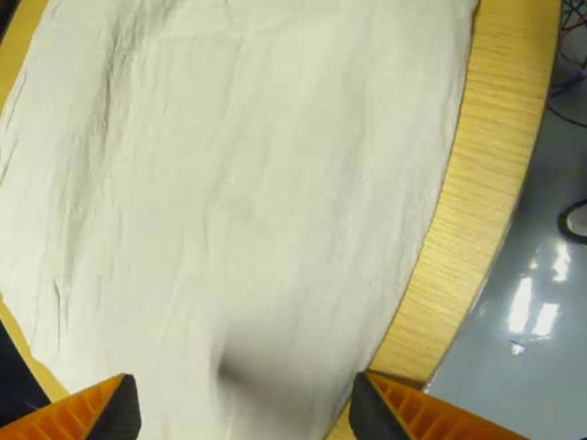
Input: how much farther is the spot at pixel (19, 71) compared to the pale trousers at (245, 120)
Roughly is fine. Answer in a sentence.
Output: My estimate is 214 mm.
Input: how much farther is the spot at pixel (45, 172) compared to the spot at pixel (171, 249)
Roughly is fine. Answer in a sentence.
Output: My estimate is 83 mm.
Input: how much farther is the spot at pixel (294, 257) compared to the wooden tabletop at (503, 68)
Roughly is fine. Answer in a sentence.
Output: My estimate is 40 mm.
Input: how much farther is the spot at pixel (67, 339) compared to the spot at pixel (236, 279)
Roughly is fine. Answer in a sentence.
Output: My estimate is 78 mm.
